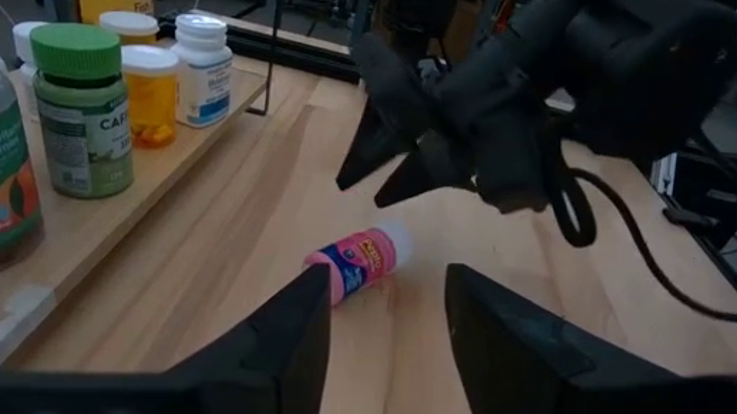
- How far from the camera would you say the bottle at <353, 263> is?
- It's roughly 0.304 meters from the lens.
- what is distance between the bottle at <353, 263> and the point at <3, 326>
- Best guess: 0.187 meters.
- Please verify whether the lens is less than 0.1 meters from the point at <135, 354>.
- no
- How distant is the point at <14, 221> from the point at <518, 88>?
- Roughly 0.276 meters.
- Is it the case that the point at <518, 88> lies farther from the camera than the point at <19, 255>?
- yes
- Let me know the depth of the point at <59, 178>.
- It's roughly 0.270 meters from the lens.
